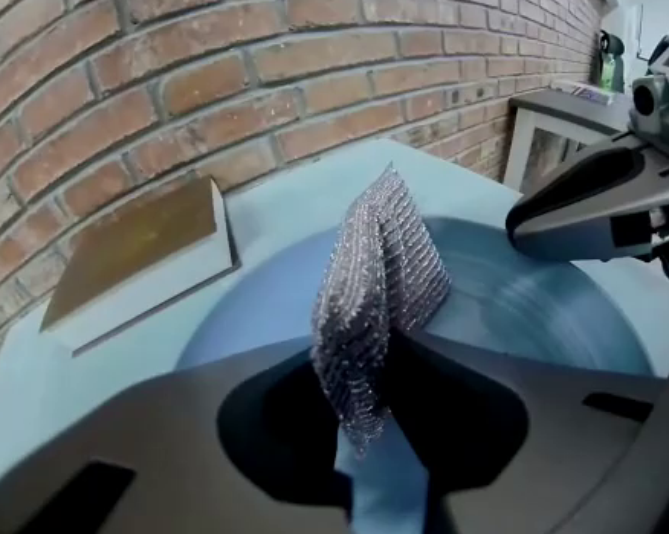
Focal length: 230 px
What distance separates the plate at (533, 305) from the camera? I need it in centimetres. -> The camera is 11.3 centimetres from the plate at (533, 305).
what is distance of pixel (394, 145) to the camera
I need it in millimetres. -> Around 325 millimetres.
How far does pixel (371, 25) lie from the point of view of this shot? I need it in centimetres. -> 22.5 centimetres or so.
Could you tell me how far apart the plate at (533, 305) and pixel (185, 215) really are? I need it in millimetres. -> About 296 millimetres.
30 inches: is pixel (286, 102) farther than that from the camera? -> nope
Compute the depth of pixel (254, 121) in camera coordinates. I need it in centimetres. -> That's 26.4 centimetres.
